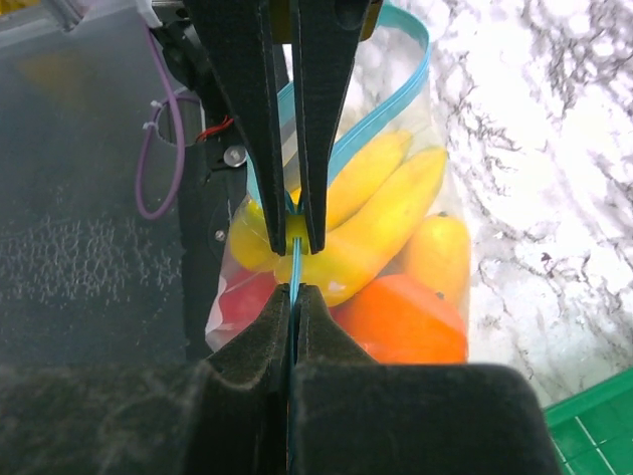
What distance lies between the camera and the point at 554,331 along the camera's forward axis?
34.4 cm

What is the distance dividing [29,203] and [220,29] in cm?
55.3

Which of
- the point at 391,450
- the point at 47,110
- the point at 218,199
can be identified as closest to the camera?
the point at 391,450

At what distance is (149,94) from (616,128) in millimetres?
566

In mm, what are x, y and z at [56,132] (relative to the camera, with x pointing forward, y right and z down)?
(554, -368, -149)

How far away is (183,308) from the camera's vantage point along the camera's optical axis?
0.417 meters

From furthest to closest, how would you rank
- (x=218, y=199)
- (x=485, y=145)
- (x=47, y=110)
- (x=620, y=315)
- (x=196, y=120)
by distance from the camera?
(x=47, y=110) → (x=196, y=120) → (x=218, y=199) → (x=485, y=145) → (x=620, y=315)

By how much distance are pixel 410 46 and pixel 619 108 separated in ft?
0.794

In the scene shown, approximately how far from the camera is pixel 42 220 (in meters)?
0.499

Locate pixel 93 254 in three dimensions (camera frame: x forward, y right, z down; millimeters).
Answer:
(464, -264, 20)

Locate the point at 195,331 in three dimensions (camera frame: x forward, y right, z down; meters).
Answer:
(0.405, -0.125, 0.098)

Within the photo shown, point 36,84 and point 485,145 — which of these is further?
point 36,84

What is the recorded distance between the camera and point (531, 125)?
424 millimetres

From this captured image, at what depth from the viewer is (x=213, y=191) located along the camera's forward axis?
466mm

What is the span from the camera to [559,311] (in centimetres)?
34.9

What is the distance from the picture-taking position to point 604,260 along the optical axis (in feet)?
1.176

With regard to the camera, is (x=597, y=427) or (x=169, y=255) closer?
(x=597, y=427)

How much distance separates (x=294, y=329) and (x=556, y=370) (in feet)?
1.070

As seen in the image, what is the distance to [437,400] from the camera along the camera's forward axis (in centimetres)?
3.1

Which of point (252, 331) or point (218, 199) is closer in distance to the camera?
point (252, 331)

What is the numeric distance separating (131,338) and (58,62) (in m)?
0.474

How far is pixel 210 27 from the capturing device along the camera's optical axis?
90 millimetres

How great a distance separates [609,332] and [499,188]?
16.3 cm
